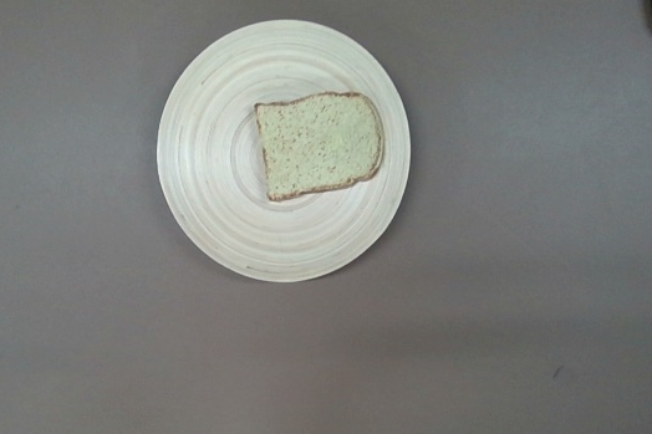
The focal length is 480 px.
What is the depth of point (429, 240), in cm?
62.3
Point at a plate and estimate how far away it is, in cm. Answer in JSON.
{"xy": [300, 239], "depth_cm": 60.5}
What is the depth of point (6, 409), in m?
0.702
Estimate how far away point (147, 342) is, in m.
0.671
